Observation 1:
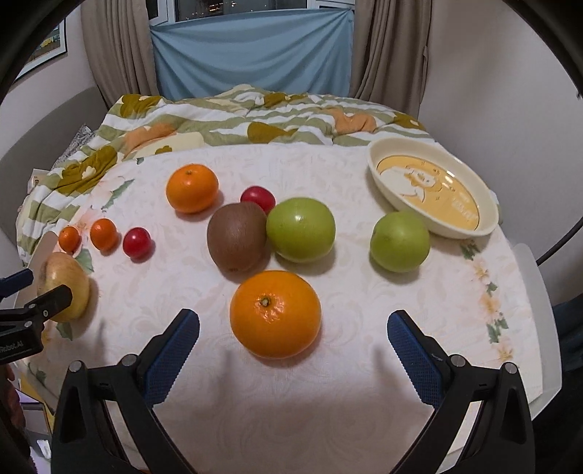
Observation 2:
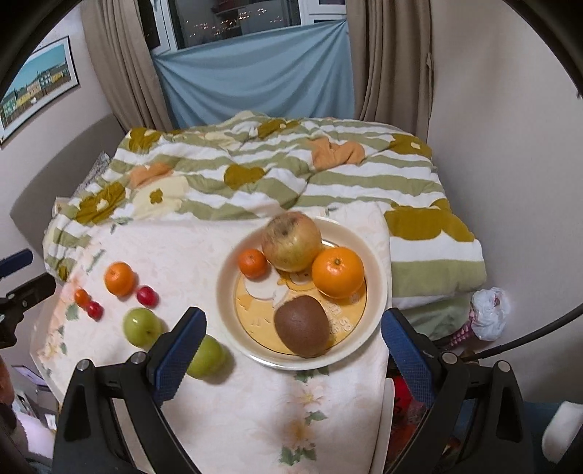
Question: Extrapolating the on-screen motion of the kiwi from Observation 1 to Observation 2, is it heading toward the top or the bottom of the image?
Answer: The bottom.

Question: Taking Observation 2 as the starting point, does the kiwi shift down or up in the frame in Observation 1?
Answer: Up.

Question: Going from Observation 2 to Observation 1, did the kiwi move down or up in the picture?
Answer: Up.

